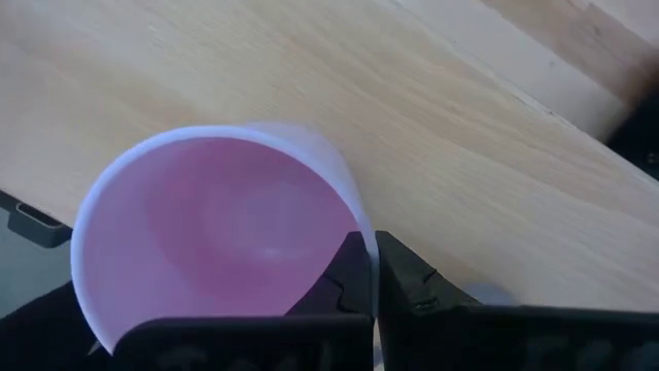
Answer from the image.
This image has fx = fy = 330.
Relative to the camera, the spot at pixel (56, 35) sits at a depth of 16.8 cm.
With the spot at pixel (350, 273) set to zero depth, the spot at pixel (43, 75) sits at 10.0 cm.
The distance from the camera to the spot at pixel (65, 85) is 17.5 cm.
The depth of the spot at pixel (70, 23) is 16.5 cm.
Seen from the camera, the spot at pixel (558, 232) lies at a depth of 17.7 cm.
